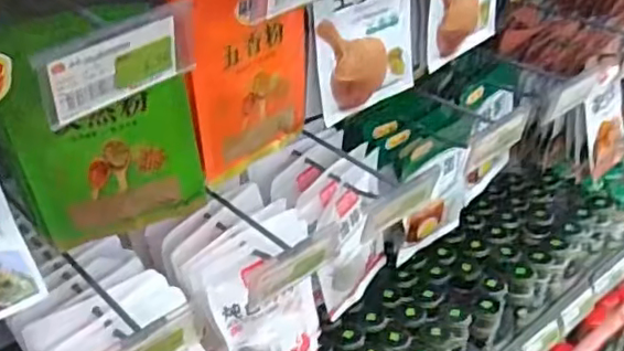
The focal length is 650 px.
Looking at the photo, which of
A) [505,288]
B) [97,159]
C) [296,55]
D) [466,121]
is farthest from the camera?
[505,288]

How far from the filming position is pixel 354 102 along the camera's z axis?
0.64 m

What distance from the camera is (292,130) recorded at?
1.973 ft

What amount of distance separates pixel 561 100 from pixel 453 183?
15.5 cm

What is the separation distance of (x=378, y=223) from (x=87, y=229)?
28.0 cm

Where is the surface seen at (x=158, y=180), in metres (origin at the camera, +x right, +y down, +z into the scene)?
(-0.115, 0.004, 0.479)

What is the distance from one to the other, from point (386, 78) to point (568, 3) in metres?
0.54

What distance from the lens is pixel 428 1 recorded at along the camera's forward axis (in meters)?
0.67

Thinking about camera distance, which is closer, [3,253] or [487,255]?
[3,253]

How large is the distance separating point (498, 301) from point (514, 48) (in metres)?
0.35

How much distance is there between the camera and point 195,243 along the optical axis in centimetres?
62.1

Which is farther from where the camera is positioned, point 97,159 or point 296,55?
point 296,55

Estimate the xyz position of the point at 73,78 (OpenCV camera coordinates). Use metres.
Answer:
(-0.129, -0.052, 0.345)

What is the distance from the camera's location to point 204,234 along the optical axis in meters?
0.63

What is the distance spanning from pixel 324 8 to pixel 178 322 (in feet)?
0.97

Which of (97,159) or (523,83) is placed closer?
(97,159)

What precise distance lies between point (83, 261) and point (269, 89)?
23.4 cm

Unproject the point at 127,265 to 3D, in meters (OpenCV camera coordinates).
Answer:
(-0.173, 0.084, 0.594)

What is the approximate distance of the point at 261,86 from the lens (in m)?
0.53

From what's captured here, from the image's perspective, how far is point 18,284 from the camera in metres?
0.41

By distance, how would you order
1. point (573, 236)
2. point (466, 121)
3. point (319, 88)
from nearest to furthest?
point (319, 88) → point (466, 121) → point (573, 236)

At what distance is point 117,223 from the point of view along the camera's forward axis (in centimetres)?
48.3

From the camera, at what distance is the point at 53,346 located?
52.3 centimetres
